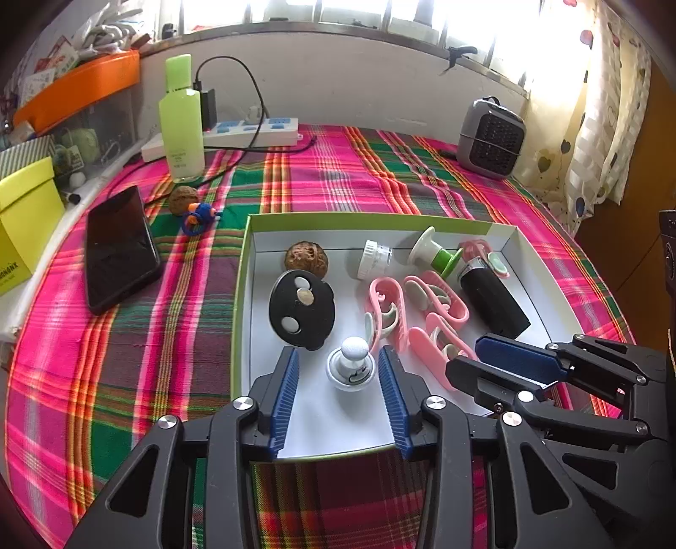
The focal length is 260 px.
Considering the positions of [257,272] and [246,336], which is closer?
[246,336]

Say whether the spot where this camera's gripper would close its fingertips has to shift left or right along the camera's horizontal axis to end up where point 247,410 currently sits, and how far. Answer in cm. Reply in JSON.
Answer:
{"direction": "left", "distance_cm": 2.9}

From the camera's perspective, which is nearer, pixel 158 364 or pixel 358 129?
pixel 158 364

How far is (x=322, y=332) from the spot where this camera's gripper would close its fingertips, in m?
0.017

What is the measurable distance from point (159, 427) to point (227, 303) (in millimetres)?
107

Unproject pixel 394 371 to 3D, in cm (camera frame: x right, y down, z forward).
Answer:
(2.3, 3.4, 9.9)

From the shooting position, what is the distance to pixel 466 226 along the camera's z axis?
19.9 centimetres

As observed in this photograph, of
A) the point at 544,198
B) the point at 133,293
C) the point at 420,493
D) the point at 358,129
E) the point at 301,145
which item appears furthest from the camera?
the point at 544,198

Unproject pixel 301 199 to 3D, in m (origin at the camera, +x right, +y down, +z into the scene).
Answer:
(-0.035, -0.084, 0.240)

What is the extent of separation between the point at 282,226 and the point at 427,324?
11.8 cm

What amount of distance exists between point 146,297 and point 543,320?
0.325m

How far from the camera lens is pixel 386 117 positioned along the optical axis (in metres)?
0.489

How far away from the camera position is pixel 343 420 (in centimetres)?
12.3

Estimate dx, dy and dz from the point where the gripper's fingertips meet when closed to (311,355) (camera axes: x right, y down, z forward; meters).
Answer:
(-0.015, 0.004, 0.014)

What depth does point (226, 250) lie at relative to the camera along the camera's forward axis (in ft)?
0.612

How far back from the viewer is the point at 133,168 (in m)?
0.285

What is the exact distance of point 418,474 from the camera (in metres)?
0.107

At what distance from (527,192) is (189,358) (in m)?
0.577

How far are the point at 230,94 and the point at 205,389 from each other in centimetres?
54.1

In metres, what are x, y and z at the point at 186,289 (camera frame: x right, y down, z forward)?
(-0.107, 0.002, 0.162)

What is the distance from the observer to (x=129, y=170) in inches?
11.07

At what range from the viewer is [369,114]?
18.88 inches

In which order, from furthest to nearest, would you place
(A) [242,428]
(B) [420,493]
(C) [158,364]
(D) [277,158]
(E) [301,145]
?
(E) [301,145] → (D) [277,158] → (C) [158,364] → (B) [420,493] → (A) [242,428]

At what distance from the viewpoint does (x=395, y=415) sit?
0.274 feet

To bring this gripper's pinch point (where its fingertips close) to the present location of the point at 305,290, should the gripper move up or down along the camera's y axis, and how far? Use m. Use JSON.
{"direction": "up", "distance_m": 0.033}

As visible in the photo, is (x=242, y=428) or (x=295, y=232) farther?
(x=295, y=232)

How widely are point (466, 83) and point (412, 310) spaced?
2.015 feet
